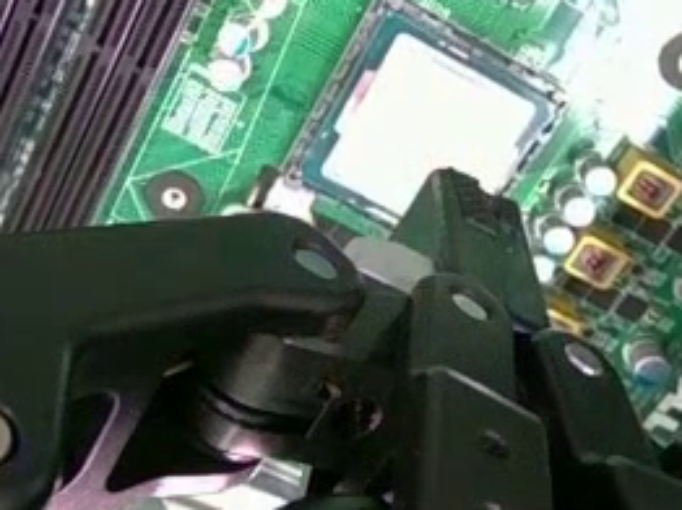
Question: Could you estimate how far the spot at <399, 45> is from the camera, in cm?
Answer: 20 centimetres.

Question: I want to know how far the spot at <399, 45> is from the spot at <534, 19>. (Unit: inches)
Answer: 1 inch.

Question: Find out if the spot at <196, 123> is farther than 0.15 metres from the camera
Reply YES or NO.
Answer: YES.

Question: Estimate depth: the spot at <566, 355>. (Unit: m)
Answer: 0.13 metres.

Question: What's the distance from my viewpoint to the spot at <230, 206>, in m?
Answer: 0.22 metres.

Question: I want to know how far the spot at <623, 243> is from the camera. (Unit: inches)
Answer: 8 inches.

